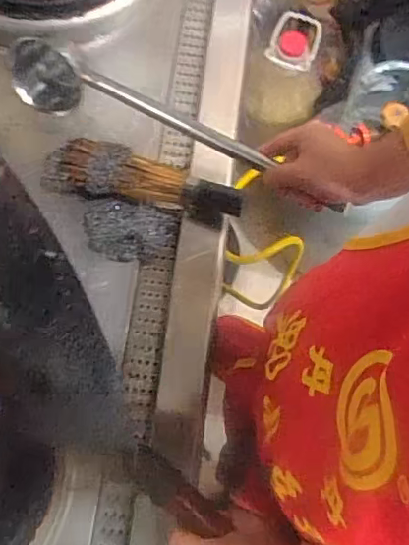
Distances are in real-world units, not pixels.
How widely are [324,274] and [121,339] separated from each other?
45.7 cm

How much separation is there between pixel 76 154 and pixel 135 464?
1.633 ft

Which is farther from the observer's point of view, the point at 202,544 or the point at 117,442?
the point at 117,442

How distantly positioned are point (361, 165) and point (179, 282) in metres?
0.811

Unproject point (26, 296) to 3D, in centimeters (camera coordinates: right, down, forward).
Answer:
(-14.5, 2.0, 44.8)

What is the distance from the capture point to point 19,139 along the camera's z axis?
1066 mm

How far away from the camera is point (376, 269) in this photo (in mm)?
378

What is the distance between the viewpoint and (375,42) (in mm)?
1481

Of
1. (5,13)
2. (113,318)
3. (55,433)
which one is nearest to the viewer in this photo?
(55,433)

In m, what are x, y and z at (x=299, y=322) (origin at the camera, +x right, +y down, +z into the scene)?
(0.077, 0.040, 0.452)

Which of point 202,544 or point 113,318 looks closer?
point 202,544

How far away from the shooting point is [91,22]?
1.010 metres

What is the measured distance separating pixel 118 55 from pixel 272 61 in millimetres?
455

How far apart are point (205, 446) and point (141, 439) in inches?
7.12

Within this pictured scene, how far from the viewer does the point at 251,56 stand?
54.19 inches

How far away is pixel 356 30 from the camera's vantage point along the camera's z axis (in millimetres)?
1474

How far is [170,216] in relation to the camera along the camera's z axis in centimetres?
86.5

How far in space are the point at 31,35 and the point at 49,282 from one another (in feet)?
2.397

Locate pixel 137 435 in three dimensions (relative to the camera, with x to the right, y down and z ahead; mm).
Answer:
(-94, 227, 769)

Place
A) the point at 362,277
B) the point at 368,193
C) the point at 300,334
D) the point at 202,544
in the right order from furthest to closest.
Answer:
the point at 368,193
the point at 202,544
the point at 300,334
the point at 362,277

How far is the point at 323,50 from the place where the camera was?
57.74 inches

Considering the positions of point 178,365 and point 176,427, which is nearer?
point 176,427

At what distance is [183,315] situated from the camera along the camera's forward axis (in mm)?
1374
